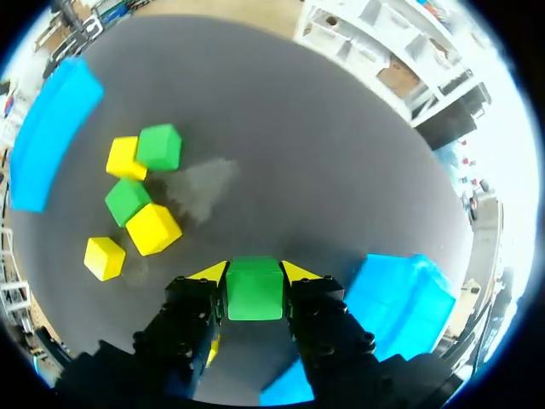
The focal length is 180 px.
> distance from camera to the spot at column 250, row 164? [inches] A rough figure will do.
about 6 in
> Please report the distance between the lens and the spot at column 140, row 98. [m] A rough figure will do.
about 0.16 m
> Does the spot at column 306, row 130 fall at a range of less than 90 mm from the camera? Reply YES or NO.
NO
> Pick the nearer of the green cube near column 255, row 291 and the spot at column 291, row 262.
the green cube near column 255, row 291
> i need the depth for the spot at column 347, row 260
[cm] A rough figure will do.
about 15 cm
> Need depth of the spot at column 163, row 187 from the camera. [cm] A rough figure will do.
about 15 cm
